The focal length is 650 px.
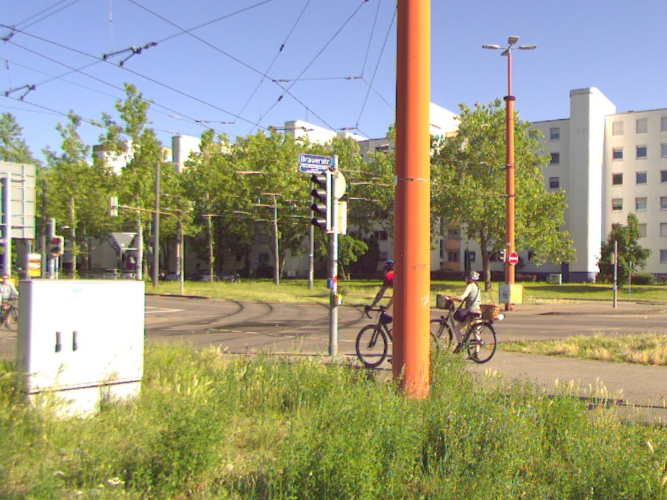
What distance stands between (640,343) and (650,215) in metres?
62.1

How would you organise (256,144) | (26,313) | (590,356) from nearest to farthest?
(26,313) < (590,356) < (256,144)

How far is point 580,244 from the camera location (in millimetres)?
67121

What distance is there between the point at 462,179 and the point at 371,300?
4142 cm

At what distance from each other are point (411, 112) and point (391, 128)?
31 cm

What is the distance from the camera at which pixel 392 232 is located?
761 cm

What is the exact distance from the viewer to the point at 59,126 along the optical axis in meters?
54.9

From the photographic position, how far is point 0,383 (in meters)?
6.99

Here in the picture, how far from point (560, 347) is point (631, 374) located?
329 centimetres

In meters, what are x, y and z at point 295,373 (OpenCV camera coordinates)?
(-0.42, 1.42, 7.96)

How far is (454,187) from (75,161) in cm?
2654

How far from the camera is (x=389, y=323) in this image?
25.2 ft

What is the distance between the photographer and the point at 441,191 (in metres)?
52.9

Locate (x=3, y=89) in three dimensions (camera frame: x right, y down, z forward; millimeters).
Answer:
(-7211, -3423, 16201)

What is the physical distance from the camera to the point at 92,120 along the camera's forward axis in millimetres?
47580

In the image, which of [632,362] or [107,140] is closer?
[632,362]

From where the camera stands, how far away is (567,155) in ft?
225

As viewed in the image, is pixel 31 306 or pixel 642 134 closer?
pixel 31 306

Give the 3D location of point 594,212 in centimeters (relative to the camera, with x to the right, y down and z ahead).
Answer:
(2842, -399, 6776)

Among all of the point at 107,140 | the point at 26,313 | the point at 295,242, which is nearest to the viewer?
the point at 26,313

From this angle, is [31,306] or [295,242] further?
[295,242]

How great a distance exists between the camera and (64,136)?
54872 mm

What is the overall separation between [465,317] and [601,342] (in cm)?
315
